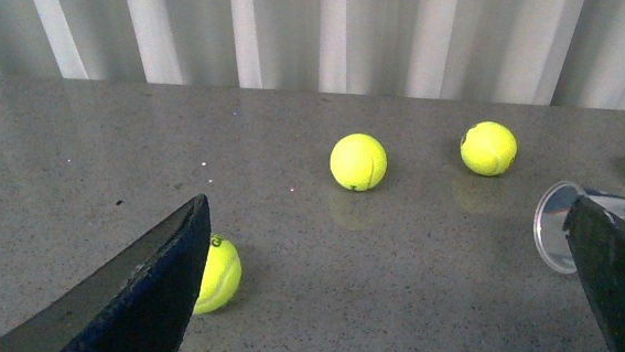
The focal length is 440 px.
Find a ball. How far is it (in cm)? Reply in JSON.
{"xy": [216, 273], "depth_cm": 36.4}
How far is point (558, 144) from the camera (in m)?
0.650
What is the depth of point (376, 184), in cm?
53.0
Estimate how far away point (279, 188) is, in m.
0.530
